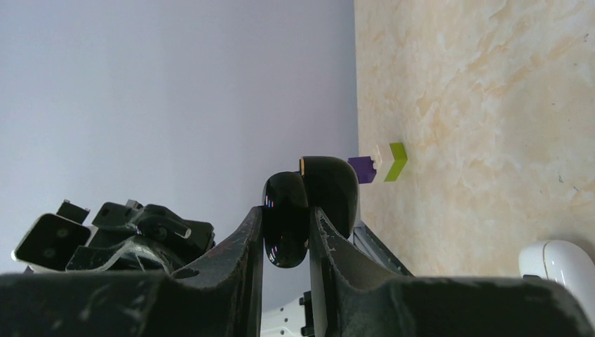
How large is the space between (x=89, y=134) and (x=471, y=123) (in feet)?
2.630

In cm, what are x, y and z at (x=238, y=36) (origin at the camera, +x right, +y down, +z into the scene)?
(-14.0, -31.9, 72.1)

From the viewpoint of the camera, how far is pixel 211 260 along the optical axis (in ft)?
0.270

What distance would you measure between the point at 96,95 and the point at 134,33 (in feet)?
0.569

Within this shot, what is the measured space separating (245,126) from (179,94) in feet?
0.578

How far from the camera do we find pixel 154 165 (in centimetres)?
74.6

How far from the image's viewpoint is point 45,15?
0.685 meters

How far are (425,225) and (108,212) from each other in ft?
1.179

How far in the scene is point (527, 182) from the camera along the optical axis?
0.740 ft

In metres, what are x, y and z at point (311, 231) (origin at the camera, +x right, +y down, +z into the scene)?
(0.006, 0.025, 0.128)

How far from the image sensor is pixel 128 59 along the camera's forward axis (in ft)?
2.330

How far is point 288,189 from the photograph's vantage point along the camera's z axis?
13.3 centimetres

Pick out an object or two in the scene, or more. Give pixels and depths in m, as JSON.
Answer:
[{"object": "black earbud", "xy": [287, 224], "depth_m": 0.133}, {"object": "purple-and-yellow block", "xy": [379, 167], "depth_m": 0.455}]

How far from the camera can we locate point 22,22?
2.248 feet

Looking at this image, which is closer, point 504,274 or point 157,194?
point 504,274

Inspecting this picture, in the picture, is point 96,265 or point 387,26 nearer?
point 96,265

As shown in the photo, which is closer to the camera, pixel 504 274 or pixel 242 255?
pixel 242 255

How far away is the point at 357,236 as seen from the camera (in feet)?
2.526
